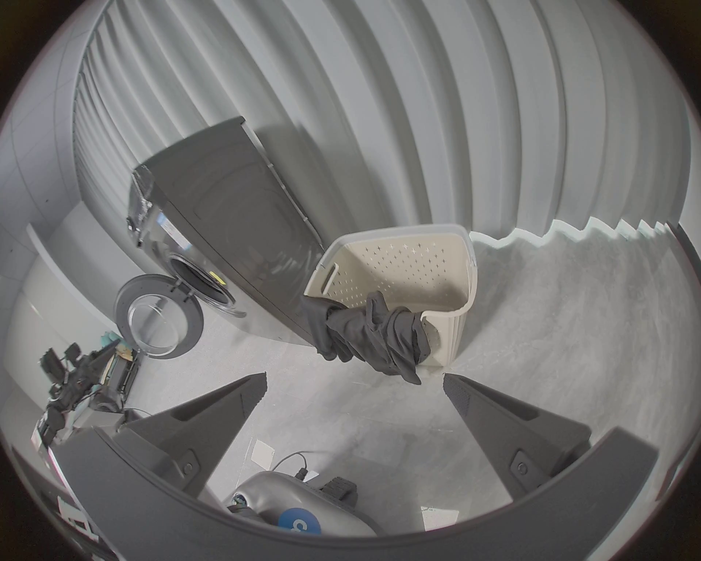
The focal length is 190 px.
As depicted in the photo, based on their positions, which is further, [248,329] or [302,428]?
[248,329]

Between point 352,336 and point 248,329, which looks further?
point 248,329

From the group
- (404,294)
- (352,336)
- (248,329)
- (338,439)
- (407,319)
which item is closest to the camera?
(407,319)

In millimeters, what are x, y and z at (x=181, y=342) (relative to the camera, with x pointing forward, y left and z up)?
(729, 857, -316)

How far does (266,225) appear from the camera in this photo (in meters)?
0.579

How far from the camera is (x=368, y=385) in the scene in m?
0.592

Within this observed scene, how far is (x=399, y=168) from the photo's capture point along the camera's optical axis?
0.623 meters

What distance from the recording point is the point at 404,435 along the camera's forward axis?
44.4 centimetres

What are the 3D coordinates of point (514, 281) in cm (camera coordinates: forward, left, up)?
(58.5, -62.4, -0.6)

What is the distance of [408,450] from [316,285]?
542 millimetres

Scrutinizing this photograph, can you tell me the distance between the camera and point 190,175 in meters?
0.354

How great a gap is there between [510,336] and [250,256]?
853 mm

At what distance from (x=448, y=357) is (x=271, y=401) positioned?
721mm

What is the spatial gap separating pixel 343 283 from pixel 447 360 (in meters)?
0.389

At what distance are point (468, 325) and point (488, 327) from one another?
6.9cm

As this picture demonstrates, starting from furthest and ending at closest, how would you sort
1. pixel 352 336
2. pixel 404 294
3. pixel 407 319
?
pixel 404 294 → pixel 352 336 → pixel 407 319

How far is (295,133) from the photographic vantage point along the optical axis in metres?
0.637

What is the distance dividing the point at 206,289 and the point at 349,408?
2.598 feet

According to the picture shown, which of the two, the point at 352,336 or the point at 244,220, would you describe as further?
the point at 244,220

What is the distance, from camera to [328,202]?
2.718ft

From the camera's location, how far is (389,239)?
52.1 cm

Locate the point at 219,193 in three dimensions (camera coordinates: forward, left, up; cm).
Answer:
(43.4, 36.6, 24.1)

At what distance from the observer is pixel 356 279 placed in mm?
646
